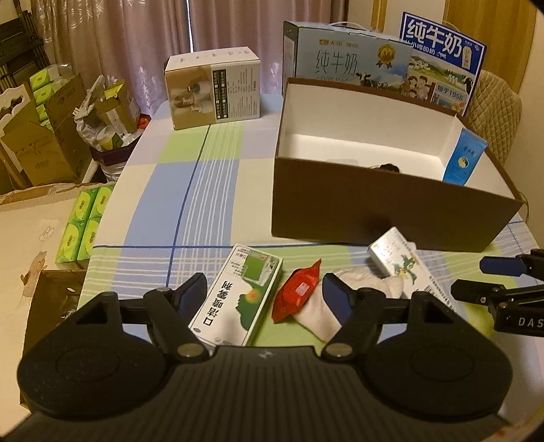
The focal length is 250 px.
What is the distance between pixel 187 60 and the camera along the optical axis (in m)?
0.42

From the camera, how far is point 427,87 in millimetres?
482

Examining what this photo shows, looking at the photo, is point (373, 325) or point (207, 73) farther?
point (207, 73)

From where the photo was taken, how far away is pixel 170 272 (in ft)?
0.91

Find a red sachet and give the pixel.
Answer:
[299, 294]

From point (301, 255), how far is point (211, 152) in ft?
0.81

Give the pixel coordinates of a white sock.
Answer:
(323, 307)

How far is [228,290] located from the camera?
23.4 centimetres

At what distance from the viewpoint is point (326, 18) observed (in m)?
1.00

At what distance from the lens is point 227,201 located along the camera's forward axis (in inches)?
13.92

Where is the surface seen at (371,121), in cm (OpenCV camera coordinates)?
(19.5, -17.3, 41.5)

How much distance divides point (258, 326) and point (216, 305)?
0.160ft

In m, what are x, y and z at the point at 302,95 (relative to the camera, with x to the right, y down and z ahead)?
(0.064, -0.208, 0.402)

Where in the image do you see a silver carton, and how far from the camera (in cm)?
(400, 262), 24.1 cm

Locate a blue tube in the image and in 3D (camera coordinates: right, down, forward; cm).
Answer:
[464, 160], at (29.4, -8.2, 28.2)

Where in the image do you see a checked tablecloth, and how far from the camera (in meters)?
(190,190), 0.366 meters

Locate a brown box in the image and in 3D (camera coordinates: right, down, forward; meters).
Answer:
(374,211), at (0.117, -0.005, 0.255)

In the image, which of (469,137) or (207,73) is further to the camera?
(207,73)

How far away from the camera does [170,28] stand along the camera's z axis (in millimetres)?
1008

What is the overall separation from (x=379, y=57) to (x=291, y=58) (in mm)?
191

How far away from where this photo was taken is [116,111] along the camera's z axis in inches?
30.90

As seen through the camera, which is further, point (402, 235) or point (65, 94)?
point (65, 94)

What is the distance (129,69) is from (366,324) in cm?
163.4
